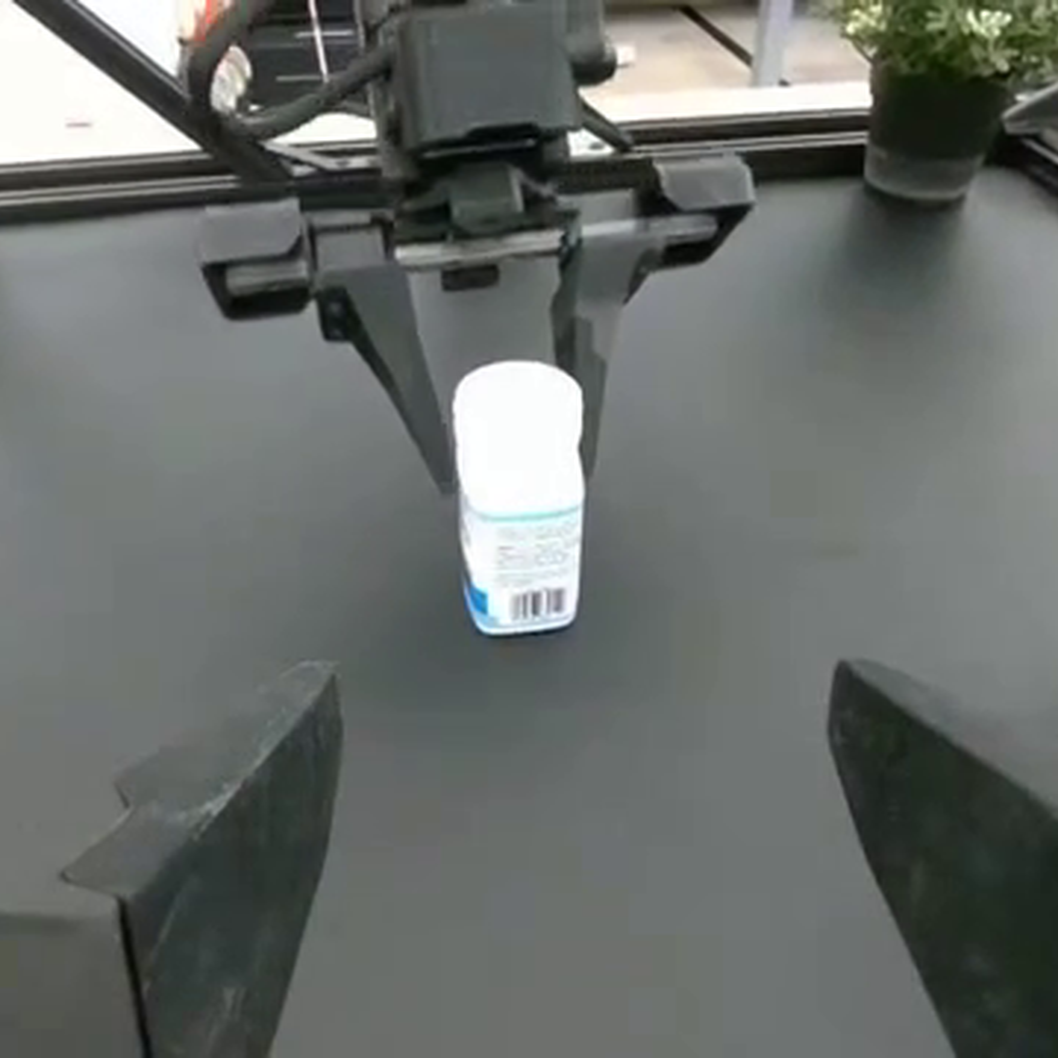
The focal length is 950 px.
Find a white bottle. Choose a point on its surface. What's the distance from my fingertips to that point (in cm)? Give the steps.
Where the fingertips would meet: pixel (585, 695), depth ≈ 10.9 cm
White bottle: pixel (518, 395), depth ≈ 29.0 cm
Ahead = object depth - fingertip depth = 29.0 - 10.9 = 18.1 cm
Right of the fingertips ≈ -0.3 cm
Down from the fingertips ≈ -6.1 cm
Straight-line distance = √(ahead² + right² + down²) = √(18.1² + (-0.3)² + (-6.1)²) = 19.1 cm
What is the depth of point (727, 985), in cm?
24.2
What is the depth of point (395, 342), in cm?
30.3
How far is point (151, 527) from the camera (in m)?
0.377
